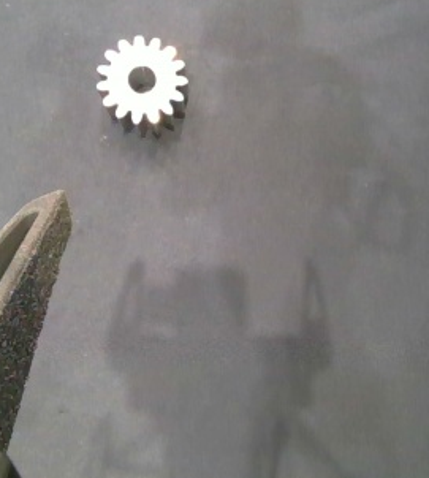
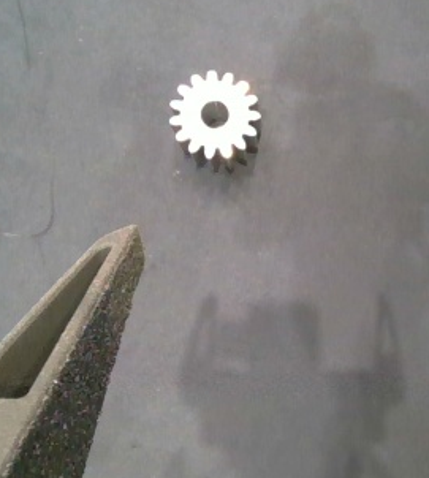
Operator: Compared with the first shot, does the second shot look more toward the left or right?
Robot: left
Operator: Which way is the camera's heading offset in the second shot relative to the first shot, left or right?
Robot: left
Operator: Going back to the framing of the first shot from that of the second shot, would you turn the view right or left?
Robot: right
